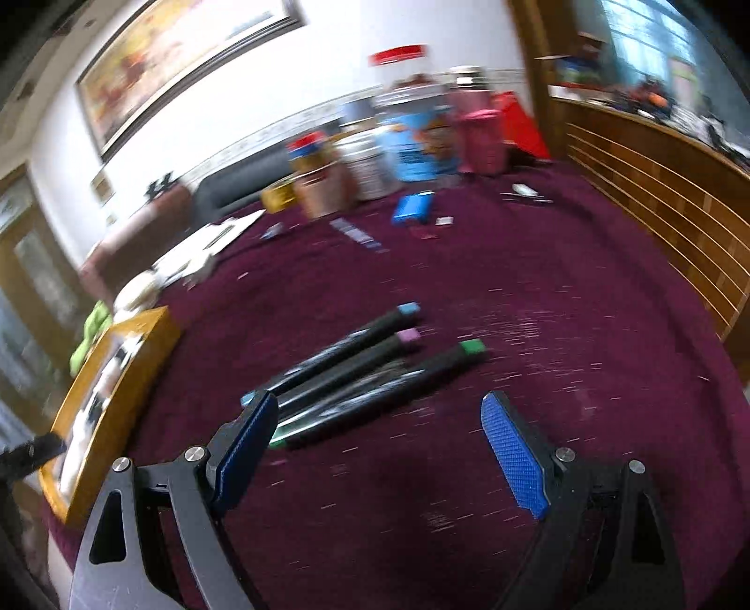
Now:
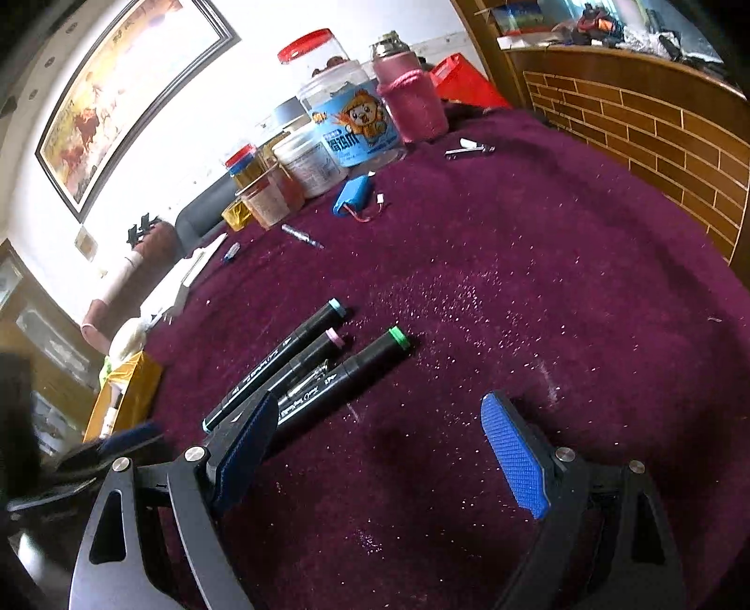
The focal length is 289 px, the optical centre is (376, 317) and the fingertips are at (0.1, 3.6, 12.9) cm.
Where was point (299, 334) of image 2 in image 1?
[371, 329]
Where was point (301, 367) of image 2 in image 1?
[374, 359]
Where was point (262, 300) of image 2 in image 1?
[313, 287]
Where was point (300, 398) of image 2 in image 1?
[372, 389]
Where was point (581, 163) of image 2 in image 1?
[621, 234]
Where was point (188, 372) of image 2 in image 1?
[215, 342]
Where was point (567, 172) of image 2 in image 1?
[612, 240]
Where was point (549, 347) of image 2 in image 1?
[588, 378]
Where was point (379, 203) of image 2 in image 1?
[440, 224]
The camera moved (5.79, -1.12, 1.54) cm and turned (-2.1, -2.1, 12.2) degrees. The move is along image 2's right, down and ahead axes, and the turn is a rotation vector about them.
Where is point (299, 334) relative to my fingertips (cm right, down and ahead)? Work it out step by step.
Same point in image 1: (371, 329)
Lens distortion: small
Without the rotation = (371, 329) rotated by (2.1, 2.1, -12.2) degrees = (383, 318)
Parallax in x = 383 − 299 = 84 px
Pixels from centre = 383 − 376 = 7 px
Depth = (focal length × move right − pixels from centre × move ahead) ÷ parallax = (289 × 5.79 − 7 × 1.54) ÷ 84 = (1673.31 − 10.78) ÷ 84 = 1662.53 ÷ 84 = 19.8 cm
Right of the camera = (x − centre x) × depth ÷ focal length = (299 − 376) × 19.8 ÷ 289 = -5.3 cm
Down from the camera = (y − centre y) × depth ÷ focal length = (334 − 317) × 19.8 ÷ 289 = 1.2 cm
Offset = (right, down, depth) − fingertips = (-5.3, 1.2, 19.8) − (0.1, 3.6, 12.9) = (-5.4, -2.4, 6.9) cm
Is that point where the fingertips would close? no
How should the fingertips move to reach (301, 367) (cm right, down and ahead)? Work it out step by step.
Same point in image 1: (374, 359)
Lens distortion: small
Without the rotation = (374, 359) rotated by (2.1, 2.1, -12.2) degrees = (392, 347)
Parallax in x = 392 − 301 = 91 px
Pixels from centre = 392 − 376 = 16 px
Depth = (focal length × move right − pixels from centre × move ahead) ÷ parallax = (289 × 5.79 − 16 × 1.54) ÷ 91 = (1673.31 − 24.64) ÷ 91 = 1648.67 ÷ 91 = 18.1 cm
Right of the camera = (x − centre x) × depth ÷ focal length = (301 − 376) × 18.1 ÷ 289 = -4.7 cm
Down from the camera = (y − centre y) × depth ÷ focal length = (367 − 317) × 18.1 ÷ 289 = 3.1 cm
Offset = (right, down, depth) − fingertips = (-4.7, 3.1, 18.1) − (0.1, 3.6, 12.9) = (-4.8, -0.5, 5.2) cm
Is that point where the fingertips would close? no
